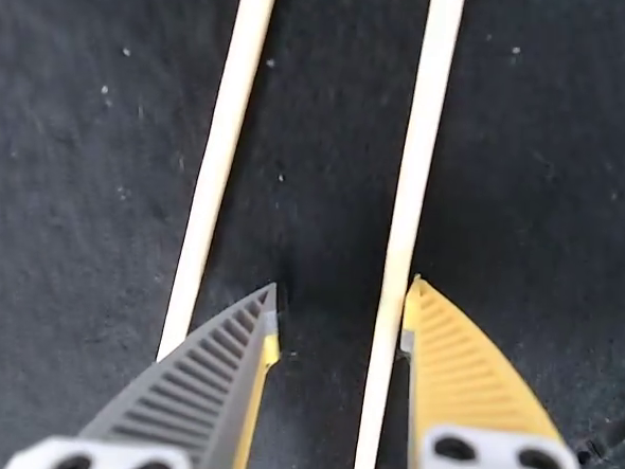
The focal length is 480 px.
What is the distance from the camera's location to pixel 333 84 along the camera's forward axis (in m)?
0.099

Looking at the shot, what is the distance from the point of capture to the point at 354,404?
137mm

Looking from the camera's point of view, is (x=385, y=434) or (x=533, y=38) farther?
(x=385, y=434)

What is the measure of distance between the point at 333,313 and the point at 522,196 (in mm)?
53

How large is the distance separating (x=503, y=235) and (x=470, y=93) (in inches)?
1.36

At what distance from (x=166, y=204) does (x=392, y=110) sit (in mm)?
55

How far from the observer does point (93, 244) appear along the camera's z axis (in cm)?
11.6

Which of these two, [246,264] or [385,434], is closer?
[246,264]

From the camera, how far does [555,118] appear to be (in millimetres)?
101

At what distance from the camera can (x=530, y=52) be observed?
96 mm

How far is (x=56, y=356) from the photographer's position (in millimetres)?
132

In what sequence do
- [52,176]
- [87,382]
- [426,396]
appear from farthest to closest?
[87,382], [52,176], [426,396]

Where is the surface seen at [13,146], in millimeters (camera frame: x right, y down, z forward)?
(-67, -20, 107)

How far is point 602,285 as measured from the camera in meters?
0.119

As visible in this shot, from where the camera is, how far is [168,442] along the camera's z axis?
0.078m

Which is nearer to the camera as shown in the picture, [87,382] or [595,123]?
[595,123]

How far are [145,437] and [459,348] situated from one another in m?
0.060

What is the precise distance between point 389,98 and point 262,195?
35mm

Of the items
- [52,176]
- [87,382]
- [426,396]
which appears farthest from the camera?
[87,382]

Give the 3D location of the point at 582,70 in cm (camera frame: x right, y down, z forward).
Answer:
(5.4, -3.3, 9.7)

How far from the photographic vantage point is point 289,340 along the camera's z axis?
0.128 metres

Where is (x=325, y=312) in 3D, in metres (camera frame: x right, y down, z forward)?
(0.003, 0.020, 0.124)

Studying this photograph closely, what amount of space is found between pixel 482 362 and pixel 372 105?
0.183 ft
